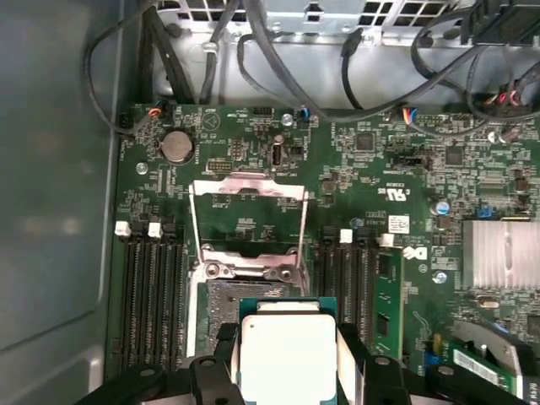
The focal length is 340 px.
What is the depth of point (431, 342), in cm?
20.9
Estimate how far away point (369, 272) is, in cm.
20.7
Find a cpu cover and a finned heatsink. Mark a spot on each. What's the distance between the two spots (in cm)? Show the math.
Cpu cover: at (247, 184), depth ≈ 21.6 cm
Finned heatsink: at (500, 254), depth ≈ 20.3 cm
Gap in the image plane ≈ 16.1 cm
Depth gap = 21.6 - 20.3 = 1.3 cm
Total distance = sqrt(gap in the image plane^2 + depth gap^2) = sqrt(16.1^2 + 1.3^2) = 16.2 cm
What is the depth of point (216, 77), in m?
0.24
